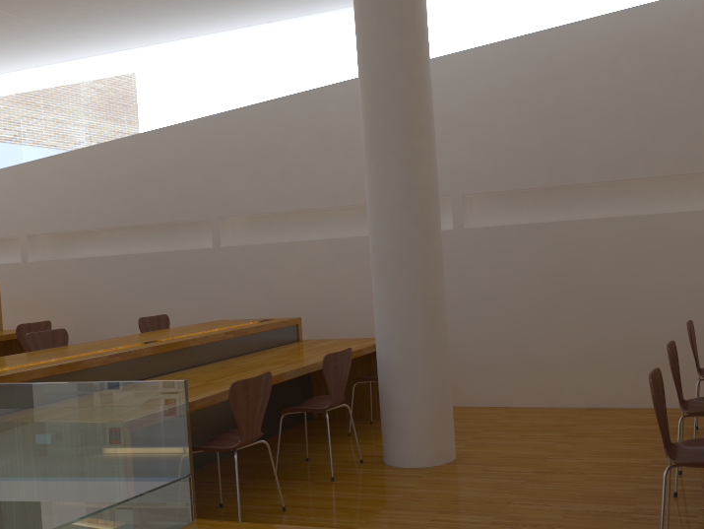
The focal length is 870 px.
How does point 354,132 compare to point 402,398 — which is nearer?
point 402,398

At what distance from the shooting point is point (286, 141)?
7337mm

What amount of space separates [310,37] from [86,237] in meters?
3.00

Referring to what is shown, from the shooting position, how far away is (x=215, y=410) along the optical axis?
5495 millimetres

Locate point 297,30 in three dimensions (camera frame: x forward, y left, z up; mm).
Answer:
(7394, 458, 1981)

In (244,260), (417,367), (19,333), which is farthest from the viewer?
(244,260)

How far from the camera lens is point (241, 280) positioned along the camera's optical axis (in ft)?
24.8

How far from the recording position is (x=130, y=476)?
11.6 ft

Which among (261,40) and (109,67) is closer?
(261,40)

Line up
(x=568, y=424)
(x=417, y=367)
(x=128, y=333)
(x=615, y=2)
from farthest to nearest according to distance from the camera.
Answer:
(x=128, y=333), (x=615, y=2), (x=568, y=424), (x=417, y=367)

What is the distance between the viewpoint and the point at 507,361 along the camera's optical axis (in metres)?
6.64

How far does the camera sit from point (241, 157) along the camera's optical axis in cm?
751

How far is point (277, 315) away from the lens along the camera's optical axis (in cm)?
743

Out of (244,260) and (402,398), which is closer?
(402,398)

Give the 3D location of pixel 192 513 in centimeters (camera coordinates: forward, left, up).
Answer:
(342, 63, -98)

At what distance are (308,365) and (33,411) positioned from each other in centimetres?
180

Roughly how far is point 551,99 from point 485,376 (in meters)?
2.15

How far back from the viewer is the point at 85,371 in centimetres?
451

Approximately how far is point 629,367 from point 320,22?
372 cm

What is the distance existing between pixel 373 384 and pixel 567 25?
9.85ft

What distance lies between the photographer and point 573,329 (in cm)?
643

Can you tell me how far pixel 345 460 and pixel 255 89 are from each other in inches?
144

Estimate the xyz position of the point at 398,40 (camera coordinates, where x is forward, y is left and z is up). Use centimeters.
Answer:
(492, -26, 126)
